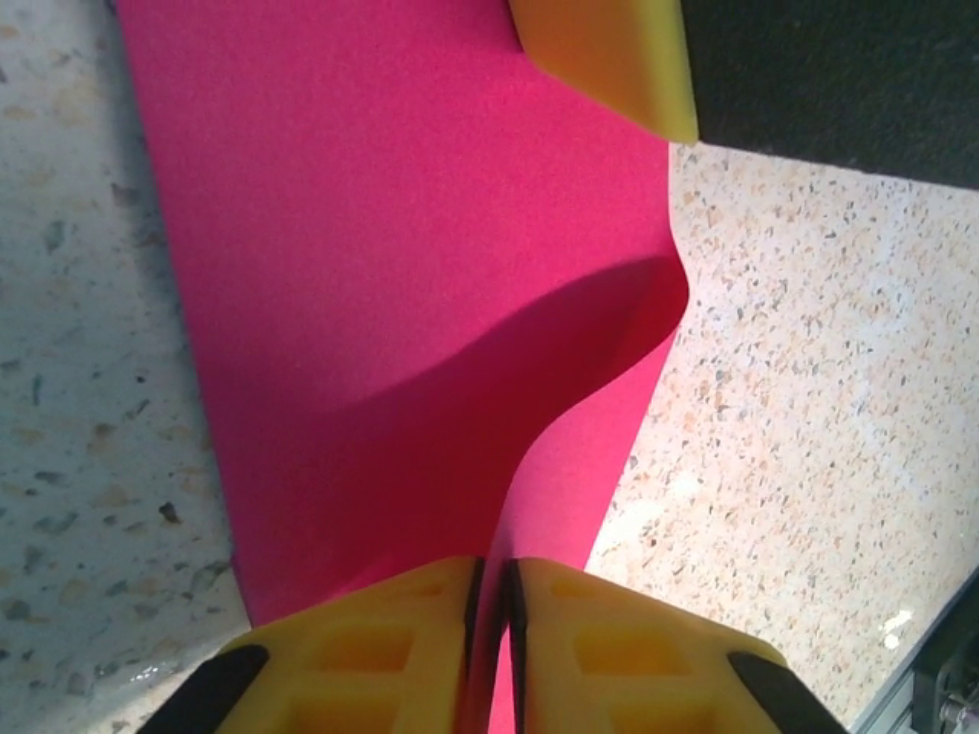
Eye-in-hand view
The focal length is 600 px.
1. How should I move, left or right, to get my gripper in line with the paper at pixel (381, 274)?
left
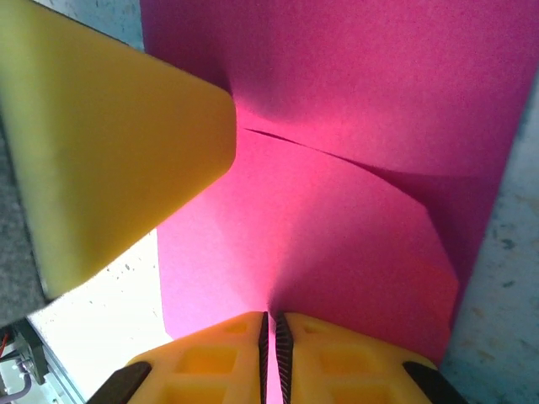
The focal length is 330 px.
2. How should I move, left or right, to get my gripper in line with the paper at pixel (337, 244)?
right
